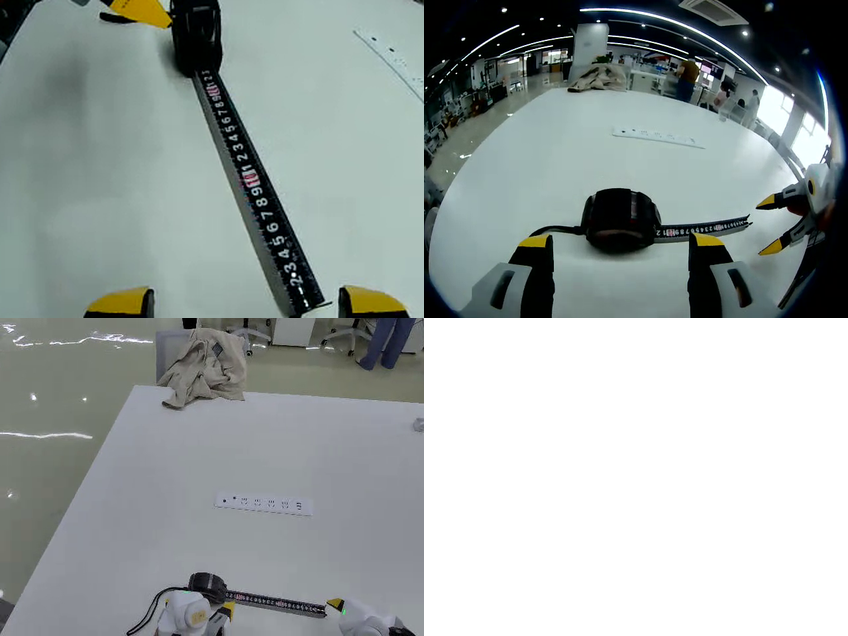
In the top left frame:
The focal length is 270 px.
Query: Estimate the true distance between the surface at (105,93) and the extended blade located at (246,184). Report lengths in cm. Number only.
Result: 18.1
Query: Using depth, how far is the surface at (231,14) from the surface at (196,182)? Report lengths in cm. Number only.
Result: 28.1
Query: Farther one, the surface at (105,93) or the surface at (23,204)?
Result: surface at (105,93)
